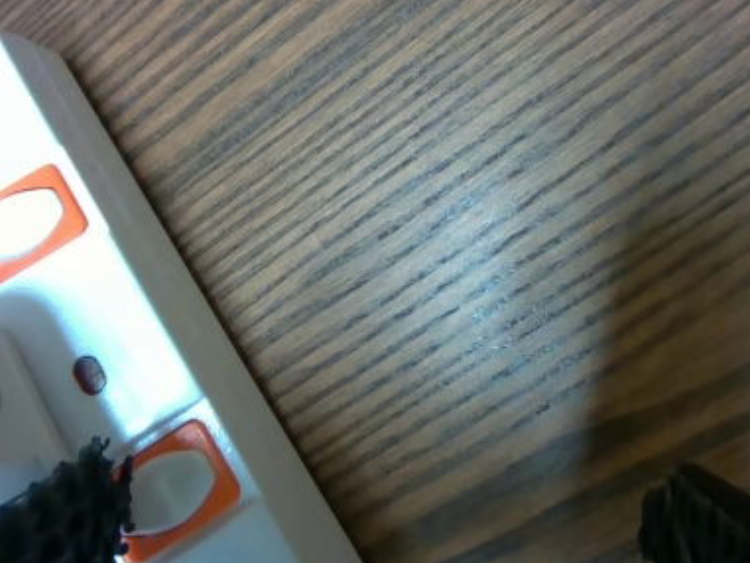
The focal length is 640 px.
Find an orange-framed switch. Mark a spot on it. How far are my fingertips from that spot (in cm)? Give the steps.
Where the fingertips would meet: pixel (402, 493), depth ≈ 9.5 cm
Orange-framed switch: pixel (174, 485), depth ≈ 10.6 cm
Ahead = object depth - fingertip depth = 10.6 - 9.5 = 1.1 cm
Right of the fingertips ≈ -3.8 cm
Down from the fingertips ≈ 0.3 cm
Distance = sqrt(ahead^2 + right^2 + down^2) = sqrt(1.1^2 + (-3.8)^2 + 0.3^2) = 4.0 cm
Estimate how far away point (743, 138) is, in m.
0.107
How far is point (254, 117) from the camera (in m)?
0.131
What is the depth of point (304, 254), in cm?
12.7
